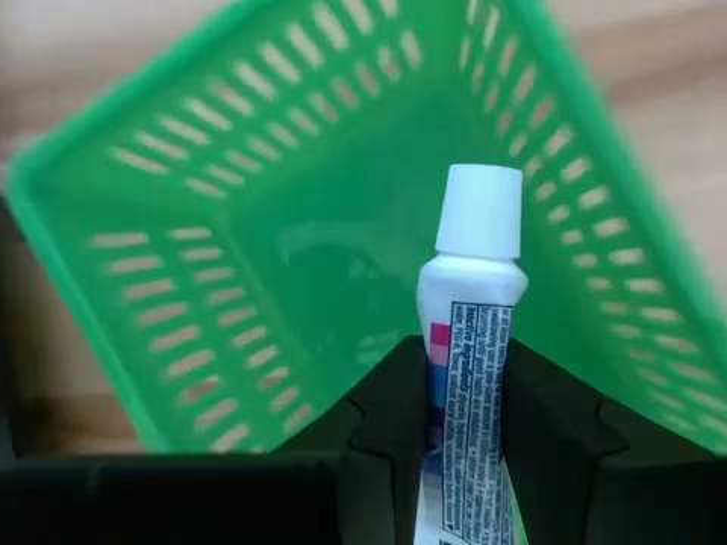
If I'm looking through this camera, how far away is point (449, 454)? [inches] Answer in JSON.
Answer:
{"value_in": 3.8}
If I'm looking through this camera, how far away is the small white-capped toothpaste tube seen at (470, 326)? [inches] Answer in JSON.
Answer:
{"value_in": 3.6}
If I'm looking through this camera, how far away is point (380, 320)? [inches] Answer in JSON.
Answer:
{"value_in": 6.1}
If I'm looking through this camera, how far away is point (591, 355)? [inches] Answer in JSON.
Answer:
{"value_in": 5.4}
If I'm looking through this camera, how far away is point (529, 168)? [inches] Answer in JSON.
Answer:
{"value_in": 5.3}
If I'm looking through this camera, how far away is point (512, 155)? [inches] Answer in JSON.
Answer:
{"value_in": 5.4}
